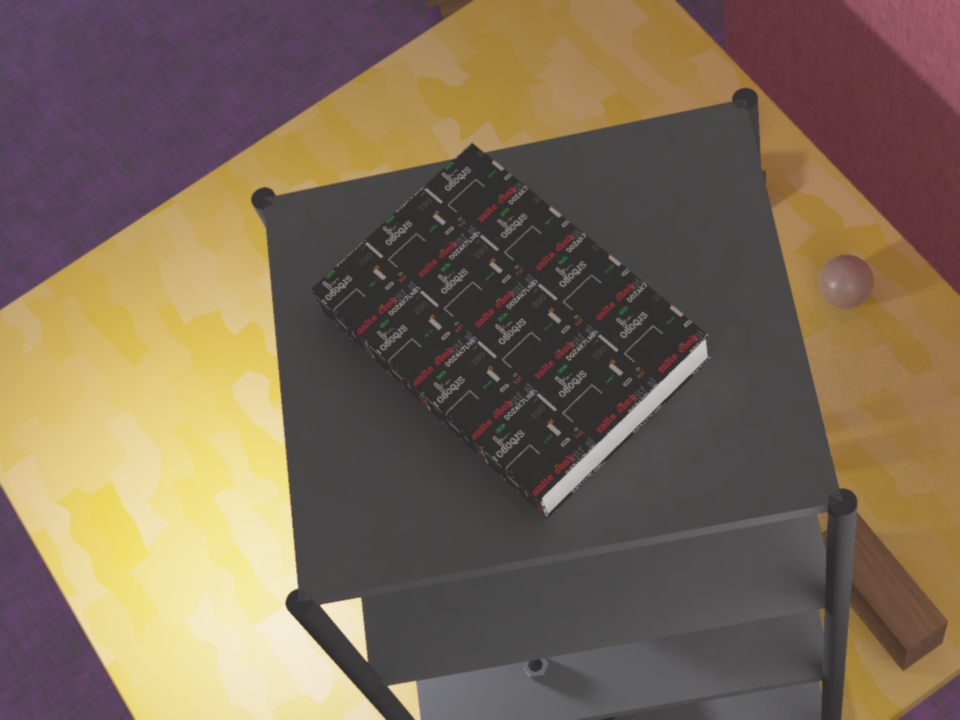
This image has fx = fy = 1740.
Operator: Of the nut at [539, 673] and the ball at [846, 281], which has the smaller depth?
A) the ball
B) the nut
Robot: B) the nut
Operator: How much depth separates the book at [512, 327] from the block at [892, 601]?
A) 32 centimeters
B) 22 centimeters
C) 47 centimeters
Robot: C) 47 centimeters
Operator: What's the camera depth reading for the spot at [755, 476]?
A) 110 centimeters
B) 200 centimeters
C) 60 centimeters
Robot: A) 110 centimeters
